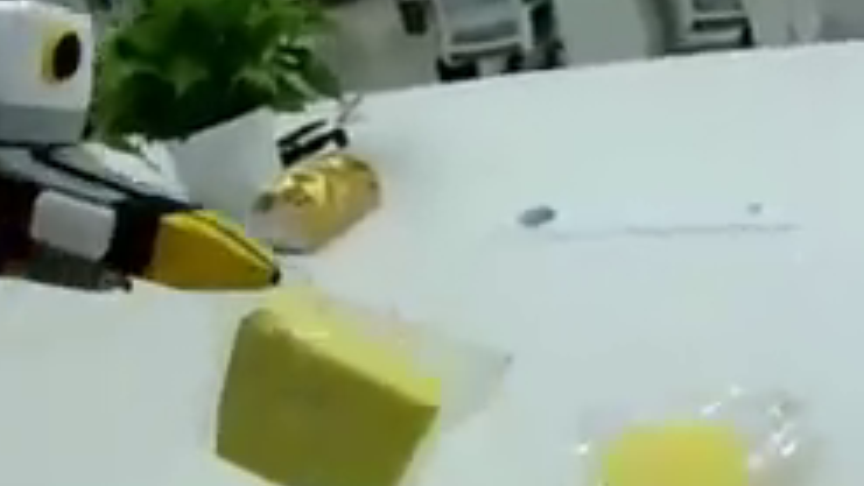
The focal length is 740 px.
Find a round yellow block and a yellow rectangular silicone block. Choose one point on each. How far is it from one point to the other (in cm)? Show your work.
Round yellow block: pixel (673, 477), depth: about 29.8 cm
Yellow rectangular silicone block: pixel (330, 403), depth: about 27.5 cm
Gap in the image plane: about 16.3 cm
Depth gap = 29.8 - 27.5 = 2.3 cm
Straight-line distance = sqrt(gap in the image plane^2 + depth gap^2) = sqrt(16.3^2 + 2.3^2) = 16.5 cm
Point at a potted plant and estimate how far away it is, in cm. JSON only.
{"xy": [208, 47], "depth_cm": 89.4}
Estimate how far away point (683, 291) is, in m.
0.496
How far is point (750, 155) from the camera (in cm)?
66.4
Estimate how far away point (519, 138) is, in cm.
94.1
